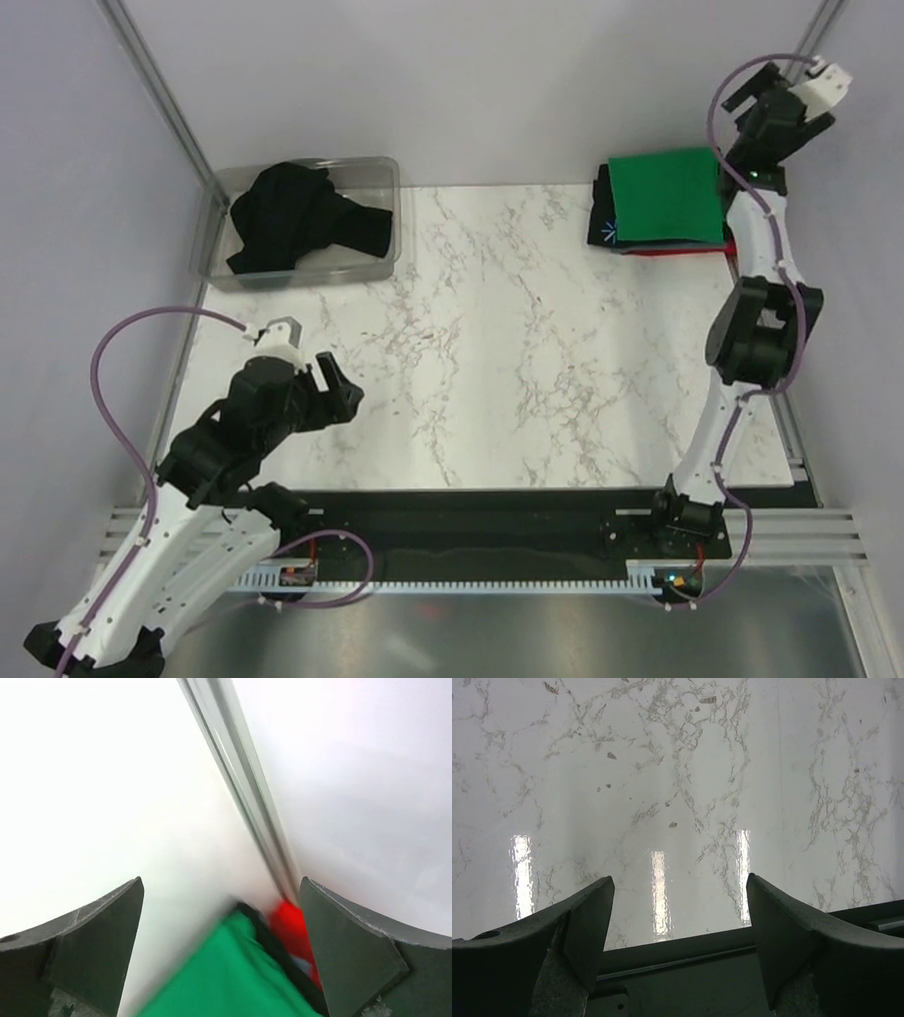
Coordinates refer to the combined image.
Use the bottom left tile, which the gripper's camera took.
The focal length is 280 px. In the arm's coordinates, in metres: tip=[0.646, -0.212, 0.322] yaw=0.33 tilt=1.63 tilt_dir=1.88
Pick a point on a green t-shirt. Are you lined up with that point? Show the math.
Green t-shirt: pixel (226, 975)
Going straight down, the gripper lands at: (297, 1000)
Gap right in the image ≈ -0.078 m
Gap up in the image ≈ 0.032 m
Image right, in the arm's axes = (cos(yaw), sin(yaw)) = (cos(0.33), sin(0.33)) = (0.946, 0.324)
Image up, in the arm's axes = (-sin(yaw), cos(yaw)) = (-0.324, 0.946)
Move = gap right × image right + gap up × image up = -0.078 × (0.946, 0.324) + 0.032 × (-0.324, 0.946) = (-0.084, 0.005) m
Target = tip + move = (0.646, -0.212) + (-0.084, 0.005) = (0.562, -0.207) m
Length of the move = √((-0.084)² + 0.005²) = 0.084 m
Lined up (within 0.02 m)? 0.084 ≥ 0.02, so no
